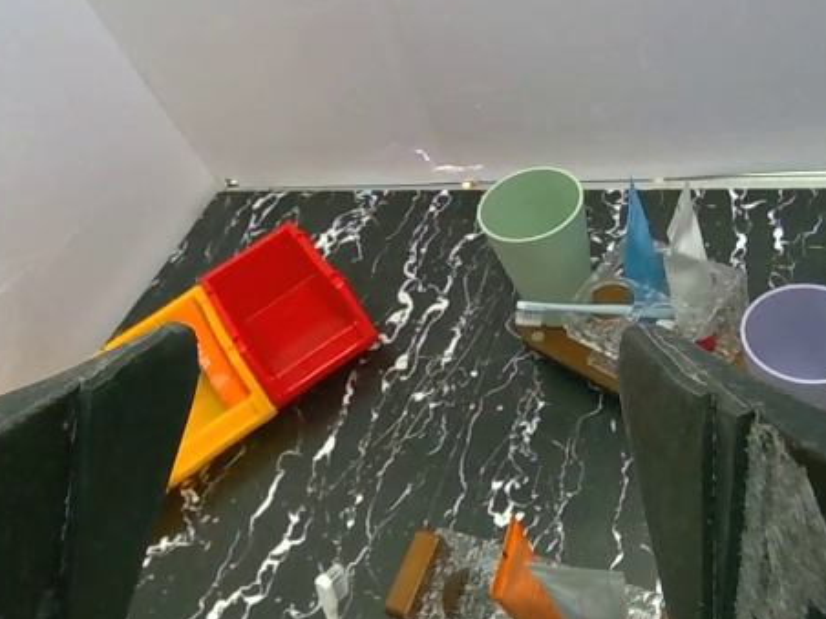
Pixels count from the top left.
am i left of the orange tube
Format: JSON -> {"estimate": true}
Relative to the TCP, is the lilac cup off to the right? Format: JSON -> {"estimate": true}
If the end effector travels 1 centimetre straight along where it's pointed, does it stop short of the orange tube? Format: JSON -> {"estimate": true}
